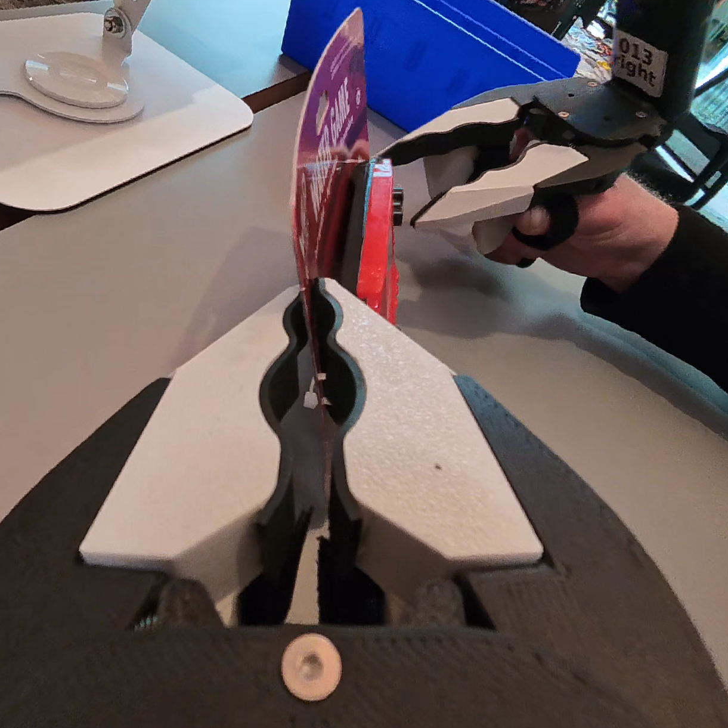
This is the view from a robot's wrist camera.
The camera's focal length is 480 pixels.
delta depth pixel (605,94) vs the grey tabletop at pixel (52,350)? Roughly is fine. -> 11 centimetres
delta depth the blue bin at pixel (412,53) vs the white folding stand at pixel (34,97)? Roughly is fine. -> 17 centimetres
delta depth pixel (683,600) vs pixel (234,522)? Roughly is fine. -> 21 centimetres
delta depth pixel (76,203) vs pixel (375,505)? Roughly is fine. -> 17 centimetres
From the camera's point of view, is pixel (533,116) or pixel (719,406) farther away? -> pixel (719,406)
how far the blue bin at pixel (412,53) from pixel (683,600)
Roughly is fine. -> 46 centimetres
Can you estimate how far the white folding stand at pixel (34,97) is from pixel (234,522)? Roughly is fine. -> 33 centimetres
What is the direct line distance between the grey tabletop at pixel (52,350) and pixel (533,116)? Roughly is fine. -> 30 centimetres
